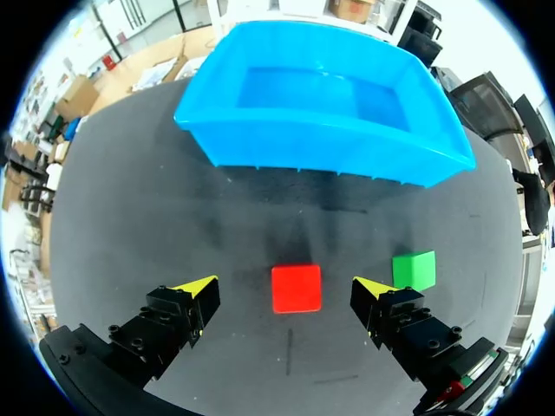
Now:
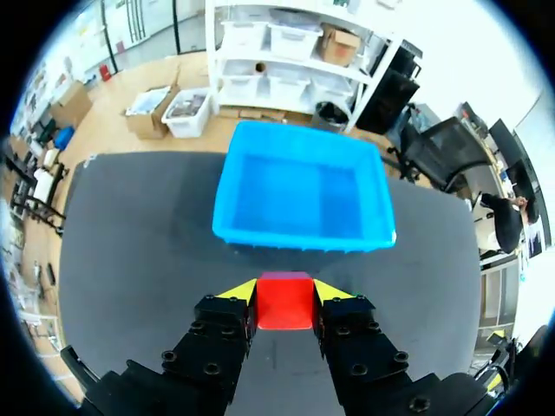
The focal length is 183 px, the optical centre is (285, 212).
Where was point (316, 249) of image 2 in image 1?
[358, 174]
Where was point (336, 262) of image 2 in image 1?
[389, 198]
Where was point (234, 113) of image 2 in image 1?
hidden
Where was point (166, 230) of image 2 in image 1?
[139, 165]
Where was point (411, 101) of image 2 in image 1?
[434, 65]
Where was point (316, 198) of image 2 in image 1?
[349, 110]
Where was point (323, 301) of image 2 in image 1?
on the gripper
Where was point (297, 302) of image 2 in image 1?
moved
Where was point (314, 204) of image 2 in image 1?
[347, 116]
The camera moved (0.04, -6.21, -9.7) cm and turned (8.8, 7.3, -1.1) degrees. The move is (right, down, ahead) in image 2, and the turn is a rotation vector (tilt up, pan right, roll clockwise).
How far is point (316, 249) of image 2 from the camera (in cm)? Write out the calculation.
Match in image 1: (358, 174)
Lens distortion: too large to triangulate
Depth ~ 26.4 cm
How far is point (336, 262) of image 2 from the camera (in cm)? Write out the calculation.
Match in image 1: (389, 198)
Lens distortion: too large to triangulate
Depth ~ 26.1 cm
